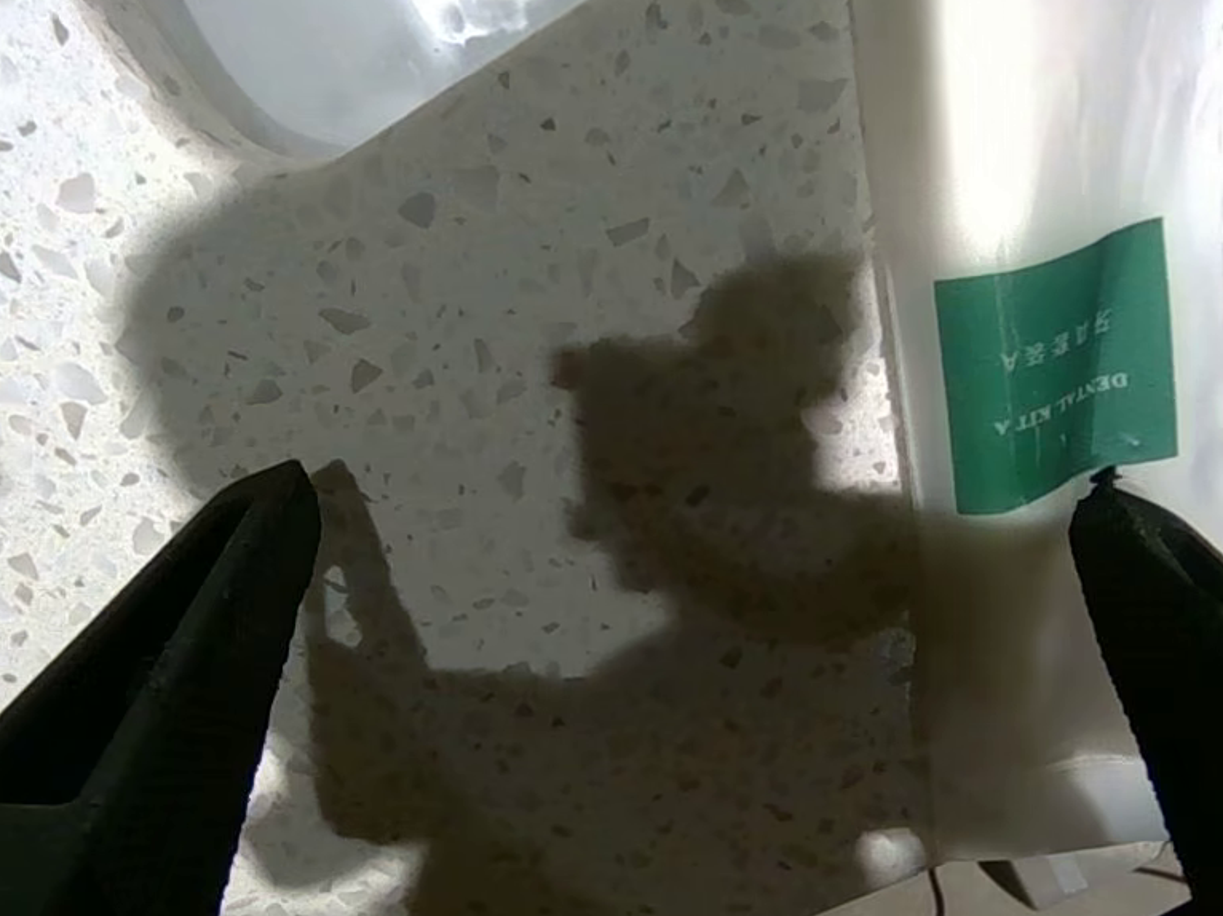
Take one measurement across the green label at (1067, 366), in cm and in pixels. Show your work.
Actual size ≈ 2.7 cm
Endpoints: (946, 379), (1172, 356)
Size in the image = sqrt((1172 - 946)^2 + (379 - 356)^2) = 227 px
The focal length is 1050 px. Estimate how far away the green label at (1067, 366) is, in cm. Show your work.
Depth = focal length * actual size / size in the image = 1050 * 2.7 / 227 = 12.5 cm
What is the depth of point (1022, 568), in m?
0.13
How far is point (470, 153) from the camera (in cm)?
12.0
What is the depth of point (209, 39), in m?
0.12
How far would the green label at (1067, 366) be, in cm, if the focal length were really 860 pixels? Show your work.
Depth = focal length * actual size / size in the image = 860 * 2.7 / 227 = 10.2 cm
